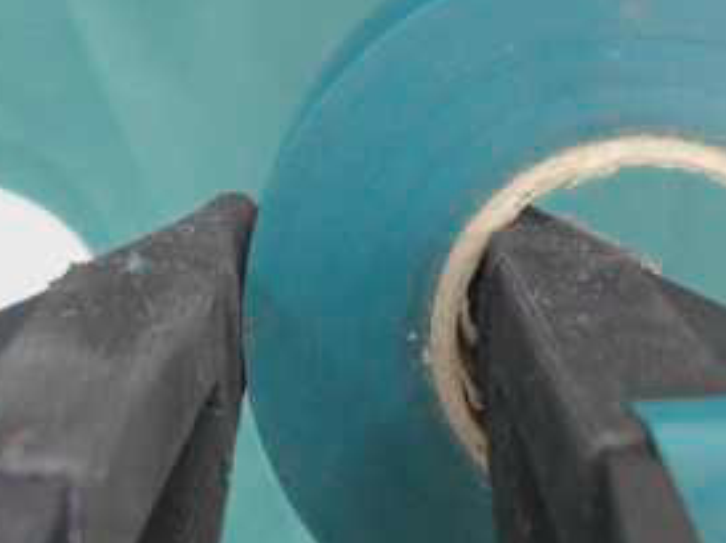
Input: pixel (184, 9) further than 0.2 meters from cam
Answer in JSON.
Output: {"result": true}
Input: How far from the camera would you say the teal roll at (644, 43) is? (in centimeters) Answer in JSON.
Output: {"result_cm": 12.8}
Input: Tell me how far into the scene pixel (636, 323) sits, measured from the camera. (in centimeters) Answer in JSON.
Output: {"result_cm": 11.0}
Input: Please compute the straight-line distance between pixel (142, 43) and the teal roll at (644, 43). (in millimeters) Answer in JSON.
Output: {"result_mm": 269}
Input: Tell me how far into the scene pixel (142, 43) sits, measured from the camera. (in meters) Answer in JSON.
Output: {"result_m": 0.385}
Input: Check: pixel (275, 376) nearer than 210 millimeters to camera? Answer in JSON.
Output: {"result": true}
